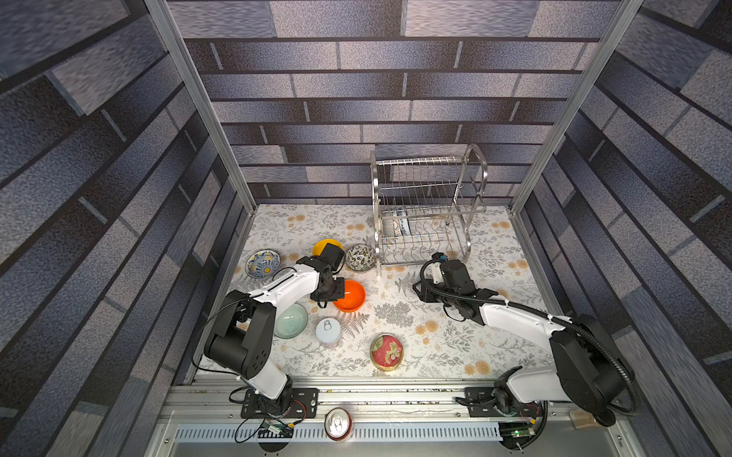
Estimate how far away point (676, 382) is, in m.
0.62
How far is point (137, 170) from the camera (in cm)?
65.5
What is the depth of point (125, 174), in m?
0.62
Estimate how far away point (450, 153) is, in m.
1.08
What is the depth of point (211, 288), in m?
0.98
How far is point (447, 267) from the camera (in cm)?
72.1
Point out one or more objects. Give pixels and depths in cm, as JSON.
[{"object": "red floral bowl", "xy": [387, 351], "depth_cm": 80.8}, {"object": "blue yellow patterned plate", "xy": [263, 264], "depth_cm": 102.7}]
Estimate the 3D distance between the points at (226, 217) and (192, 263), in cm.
26.4
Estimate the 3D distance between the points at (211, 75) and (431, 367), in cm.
110.7
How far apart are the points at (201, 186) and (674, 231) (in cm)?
128.0
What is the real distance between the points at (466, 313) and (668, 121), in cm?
62.7
